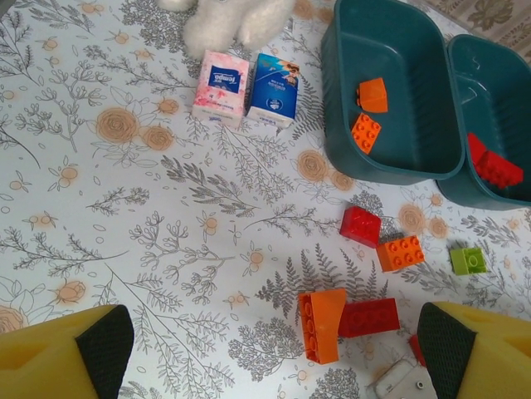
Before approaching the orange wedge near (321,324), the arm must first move 47 mm to the right and 164 mm down.
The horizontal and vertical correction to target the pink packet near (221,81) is 53 mm to the left and 36 mm up.
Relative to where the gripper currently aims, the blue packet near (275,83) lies 5 mm to the right and 31 mm up.
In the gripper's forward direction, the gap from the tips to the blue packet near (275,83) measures 316 mm.
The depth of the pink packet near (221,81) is 344 mm.
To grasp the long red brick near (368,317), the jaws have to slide right.
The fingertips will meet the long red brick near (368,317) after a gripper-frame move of 99 mm to the right, 175 mm down and 171 mm forward.
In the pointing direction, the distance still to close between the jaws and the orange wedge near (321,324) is 151 mm.
